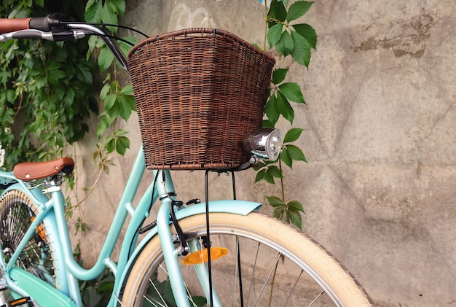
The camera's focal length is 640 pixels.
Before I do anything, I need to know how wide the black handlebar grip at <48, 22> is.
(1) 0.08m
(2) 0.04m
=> (2)
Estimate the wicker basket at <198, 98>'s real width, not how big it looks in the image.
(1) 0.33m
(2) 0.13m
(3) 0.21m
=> (1)
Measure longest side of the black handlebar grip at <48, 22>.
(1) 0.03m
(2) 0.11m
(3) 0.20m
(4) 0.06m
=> (2)
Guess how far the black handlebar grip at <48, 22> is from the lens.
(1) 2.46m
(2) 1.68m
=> (2)
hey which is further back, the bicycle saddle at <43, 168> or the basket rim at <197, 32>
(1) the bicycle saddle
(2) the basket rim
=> (1)
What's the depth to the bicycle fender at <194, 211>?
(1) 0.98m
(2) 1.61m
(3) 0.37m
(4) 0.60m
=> (2)
